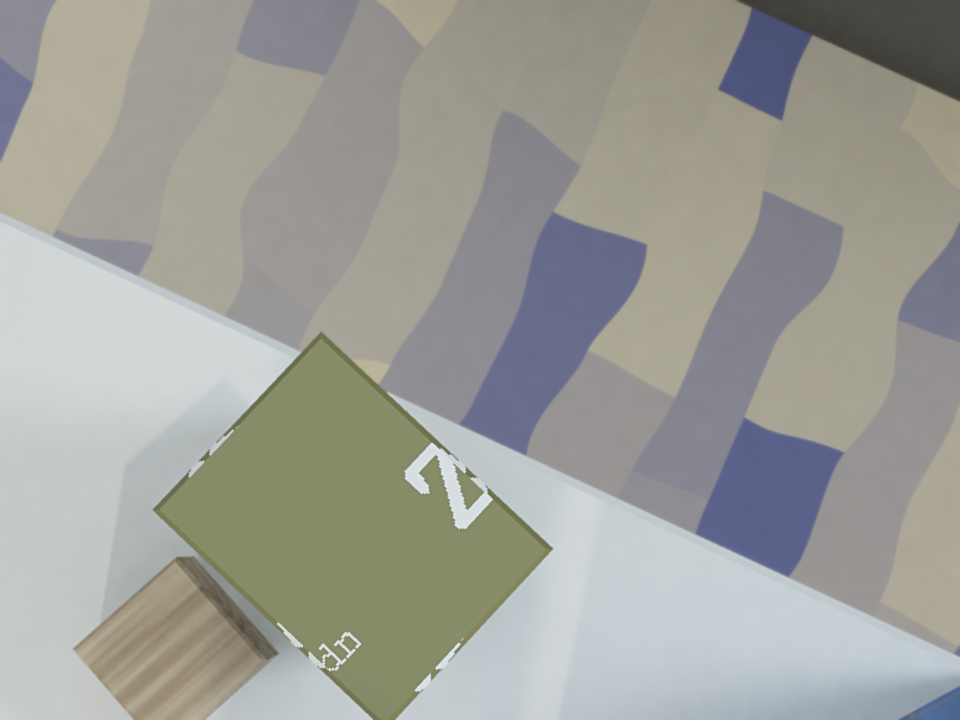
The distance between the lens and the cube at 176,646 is 17.0 in.
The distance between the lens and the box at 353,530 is 10.9 in.
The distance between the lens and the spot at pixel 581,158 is 48.5 in.
